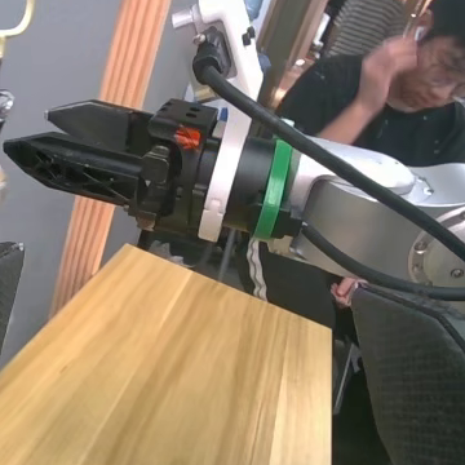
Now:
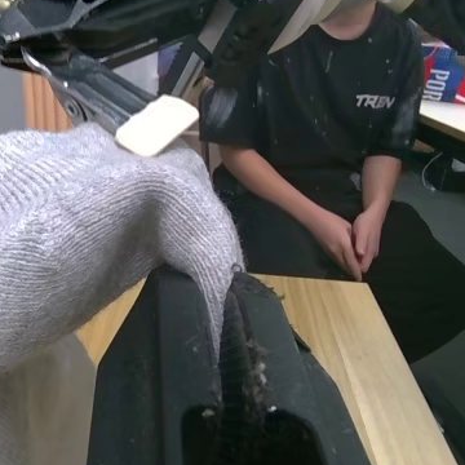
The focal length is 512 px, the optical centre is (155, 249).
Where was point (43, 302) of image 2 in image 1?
moved
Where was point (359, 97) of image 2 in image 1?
hidden
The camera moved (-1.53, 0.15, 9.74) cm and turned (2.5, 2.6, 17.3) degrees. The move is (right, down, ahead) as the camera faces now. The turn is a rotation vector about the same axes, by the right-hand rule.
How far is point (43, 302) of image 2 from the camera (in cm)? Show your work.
In image 1: it moved, so can't triangulate
Estimated depth ~ 8.2 cm
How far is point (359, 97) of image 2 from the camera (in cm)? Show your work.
In image 1: hidden, so can't triangulate
Estimated depth ~ 94.6 cm
